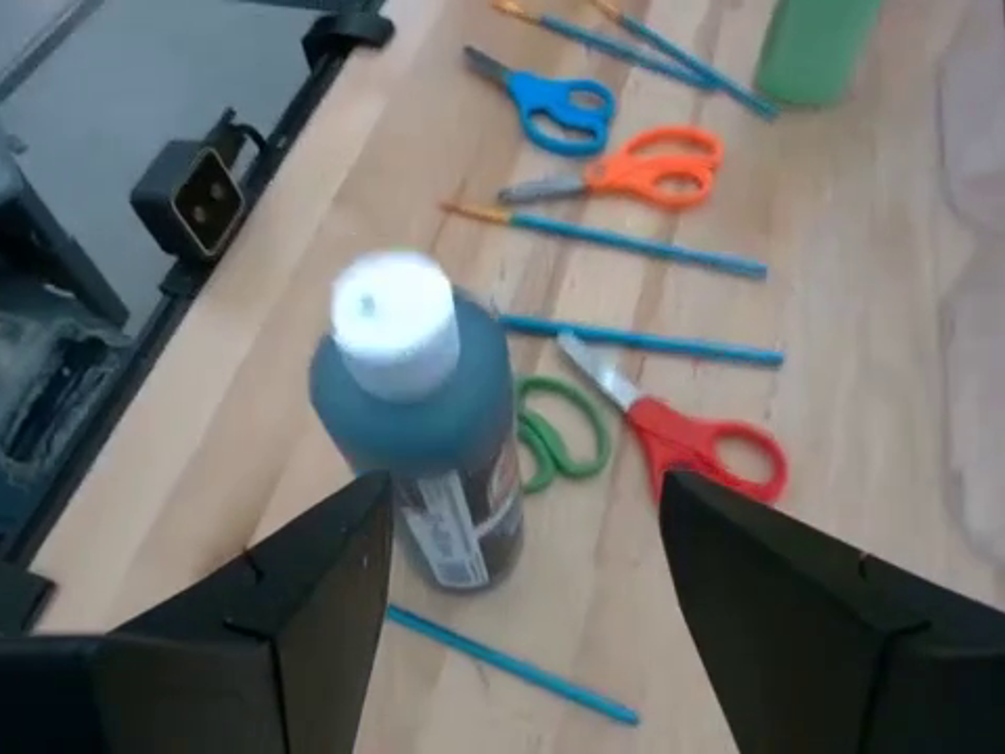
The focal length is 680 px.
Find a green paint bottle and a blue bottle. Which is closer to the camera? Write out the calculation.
Green paint bottle: pixel (817, 38), depth ~ 35.1 cm
Blue bottle: pixel (411, 367), depth ~ 14.2 cm
Depths: 14.2 < 35.1
Closer: blue bottle
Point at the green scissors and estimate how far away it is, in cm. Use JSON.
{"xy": [555, 463], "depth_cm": 28.6}
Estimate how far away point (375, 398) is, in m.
0.153
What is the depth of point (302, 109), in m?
0.429
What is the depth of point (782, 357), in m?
0.301
